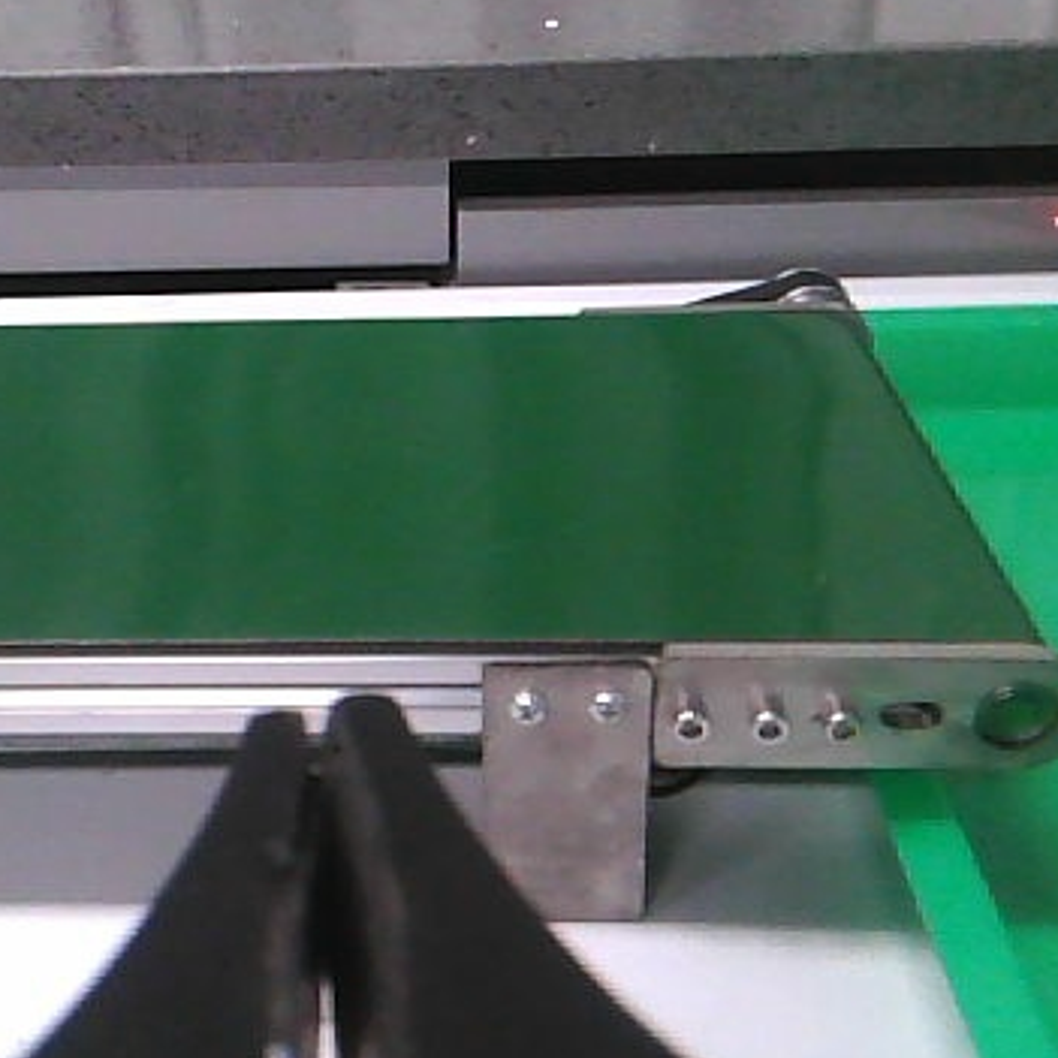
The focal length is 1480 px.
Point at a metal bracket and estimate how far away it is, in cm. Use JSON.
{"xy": [565, 724], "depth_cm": 29.7}
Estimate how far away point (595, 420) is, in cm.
36.9
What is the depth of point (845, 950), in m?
0.312
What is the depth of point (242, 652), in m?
0.298
